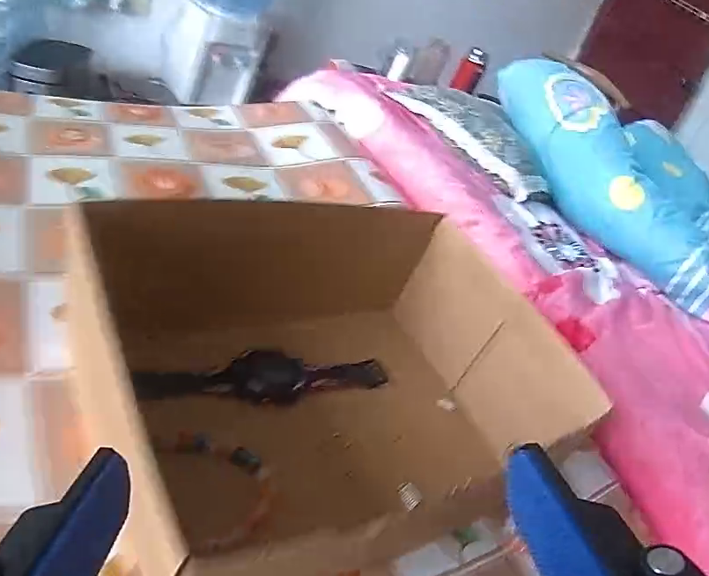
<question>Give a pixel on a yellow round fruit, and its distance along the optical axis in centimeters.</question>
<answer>I can't see the yellow round fruit here.</answer>
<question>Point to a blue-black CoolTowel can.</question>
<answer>There isn't a blue-black CoolTowel can in this view.</answer>
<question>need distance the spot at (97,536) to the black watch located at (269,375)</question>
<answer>26.9 centimetres</answer>
